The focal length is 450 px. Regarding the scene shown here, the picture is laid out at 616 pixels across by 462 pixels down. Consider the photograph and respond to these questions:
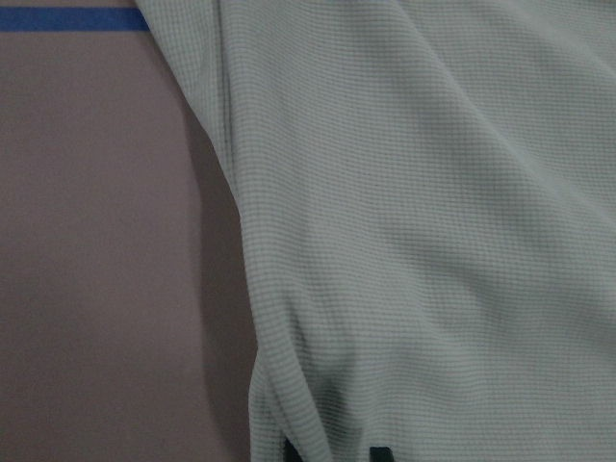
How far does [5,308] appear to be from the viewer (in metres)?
0.152

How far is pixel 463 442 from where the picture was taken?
0.169 m

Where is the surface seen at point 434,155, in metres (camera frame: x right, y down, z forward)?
(0.052, -0.032, 0.185)

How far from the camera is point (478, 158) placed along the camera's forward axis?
0.182 metres

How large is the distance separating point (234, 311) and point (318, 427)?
0.050 metres

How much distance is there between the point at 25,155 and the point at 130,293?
0.062 metres

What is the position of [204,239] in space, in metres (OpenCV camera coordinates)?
(-0.039, 0.002, 0.168)

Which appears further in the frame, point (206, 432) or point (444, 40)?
point (444, 40)

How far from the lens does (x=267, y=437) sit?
147 millimetres

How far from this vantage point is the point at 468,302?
179 mm

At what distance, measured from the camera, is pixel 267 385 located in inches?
5.64

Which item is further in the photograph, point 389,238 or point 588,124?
point 588,124

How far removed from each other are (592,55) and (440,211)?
110 millimetres

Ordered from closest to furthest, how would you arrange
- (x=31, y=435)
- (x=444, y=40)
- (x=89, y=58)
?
(x=31, y=435)
(x=89, y=58)
(x=444, y=40)

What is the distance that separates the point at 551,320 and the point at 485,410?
0.046 metres

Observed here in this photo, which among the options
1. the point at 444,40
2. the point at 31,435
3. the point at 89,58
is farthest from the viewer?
the point at 444,40

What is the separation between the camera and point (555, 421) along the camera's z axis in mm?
178

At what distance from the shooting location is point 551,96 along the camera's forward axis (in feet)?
0.659

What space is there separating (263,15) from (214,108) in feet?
0.147

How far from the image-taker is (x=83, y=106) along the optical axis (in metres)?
0.167

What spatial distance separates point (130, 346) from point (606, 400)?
18.9cm

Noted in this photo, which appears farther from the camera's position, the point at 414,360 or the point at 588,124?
the point at 588,124

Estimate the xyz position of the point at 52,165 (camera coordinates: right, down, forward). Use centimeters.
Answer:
(-9.3, -2.5, 16.2)
